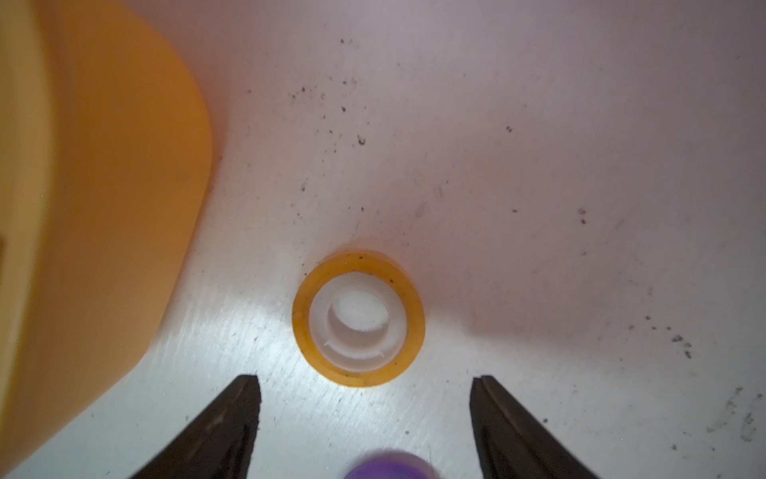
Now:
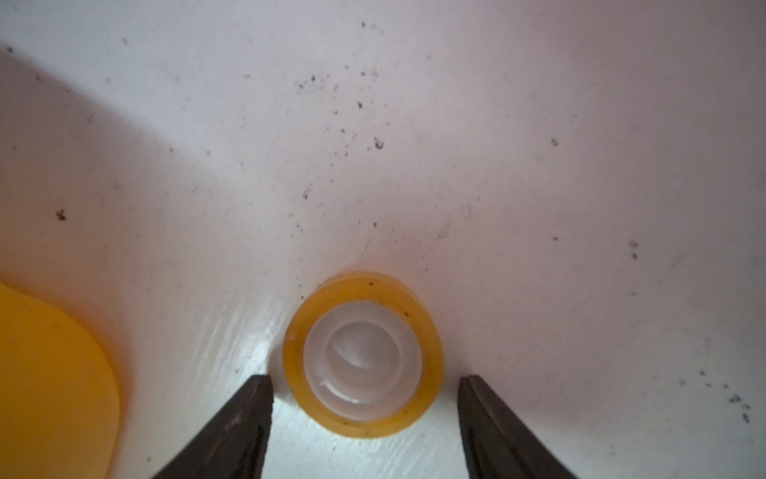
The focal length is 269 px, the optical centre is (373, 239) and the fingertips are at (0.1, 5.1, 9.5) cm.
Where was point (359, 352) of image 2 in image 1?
[355, 315]
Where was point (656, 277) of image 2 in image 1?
[603, 238]
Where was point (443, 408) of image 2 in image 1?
[429, 360]
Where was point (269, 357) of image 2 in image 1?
[281, 325]
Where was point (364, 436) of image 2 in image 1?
[363, 385]
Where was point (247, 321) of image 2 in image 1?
[261, 296]
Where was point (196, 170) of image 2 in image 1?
[212, 173]
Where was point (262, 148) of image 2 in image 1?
[265, 150]
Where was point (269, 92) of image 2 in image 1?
[268, 103]
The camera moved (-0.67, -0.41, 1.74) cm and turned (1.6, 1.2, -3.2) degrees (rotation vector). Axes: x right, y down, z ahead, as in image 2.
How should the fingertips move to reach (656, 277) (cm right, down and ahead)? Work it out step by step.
Match in image 1: (603, 238)
Lens distortion: small
Corrected for the turn = (603, 238) rotated by (-1.6, -1.2, 3.2) degrees = (593, 258)
Disparity in x = 593 - 656 = -63 px
Pixels from centre = 593 - 373 = 220 px
Depth = (focal length * move right - pixels from centre * move ahead) / disparity = (269 * (-0.67) - 220 * 1.74) / (-63) = (-180.23 - 382.8) / (-63) = -563.03 / (-63) = 8.9 cm
Right of the camera = (x - centre x) * depth / focal length = (656 - 373) * 8.9 / 269 = 9.4 cm
Down from the camera = (y - centre y) * depth / focal length = (277 - 239) * 8.9 / 269 = 1.3 cm
From the fingertips = (right, down, depth) - fingertips = (9.4, 1.3, 8.9) - (0.1, 5.1, 9.5) = (9.3, -3.8, -0.6) cm
Between the fingers? no
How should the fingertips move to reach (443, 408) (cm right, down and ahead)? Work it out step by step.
Match in image 1: (429, 360)
Lens distortion: small
Corrected for the turn = (429, 360) rotated by (-1.6, -1.2, 3.2) degrees = (417, 371)
Disparity in y = 371 - 408 = -37 px
Pixels from centre = 371 - 239 = 132 px
Depth = (focal length * move down - pixels from centre * move ahead) / disparity = (269 * (-0.41) - 132 * 1.74) / (-37) = (-110.29 - 229.68) / (-37) = -339.97 / (-37) = 9.2 cm
Right of the camera ≈ 2.4 cm
Down from the camera ≈ 5.4 cm
From the fingertips = (right, down, depth) - fingertips = (2.4, 5.4, 9.2) - (0.1, 5.1, 9.5) = (2.3, 0.3, -0.3) cm
Between the fingers? maybe
